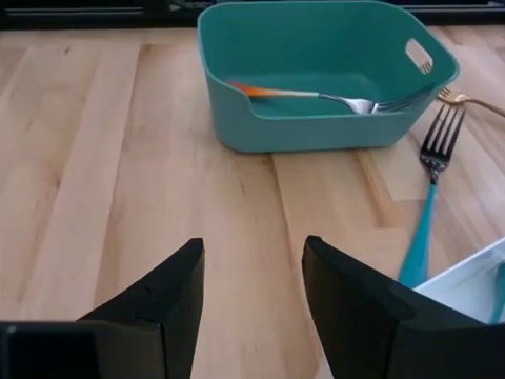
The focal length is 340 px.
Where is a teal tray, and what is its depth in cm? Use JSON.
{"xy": [324, 46], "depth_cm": 36.8}
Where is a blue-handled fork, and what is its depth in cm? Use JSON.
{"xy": [439, 143], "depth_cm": 32.5}
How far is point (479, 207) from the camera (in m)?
0.279
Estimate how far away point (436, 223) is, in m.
0.267
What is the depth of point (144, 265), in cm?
23.9
